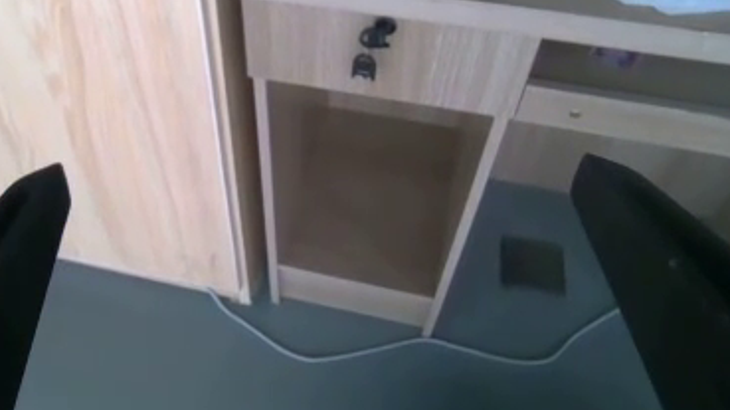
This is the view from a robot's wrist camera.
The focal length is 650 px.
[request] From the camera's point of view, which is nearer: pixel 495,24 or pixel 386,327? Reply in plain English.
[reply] Of pixel 495,24 and pixel 386,327, the camera is closer to pixel 495,24.
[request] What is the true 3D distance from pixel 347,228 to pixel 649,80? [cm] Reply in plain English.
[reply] The estimated distance from pixel 649,80 to pixel 347,228 is 50.7 centimeters.
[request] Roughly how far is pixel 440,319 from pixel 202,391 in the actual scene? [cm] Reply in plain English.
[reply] Taking depth into account, pixel 440,319 and pixel 202,391 are 40.0 centimeters apart.
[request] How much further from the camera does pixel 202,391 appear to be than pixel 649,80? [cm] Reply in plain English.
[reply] Relative to the camera, pixel 202,391 is deeper than pixel 649,80 by 30.5 centimeters.
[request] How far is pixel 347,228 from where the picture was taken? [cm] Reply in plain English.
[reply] The photo places pixel 347,228 at a depth of 105.6 centimeters.
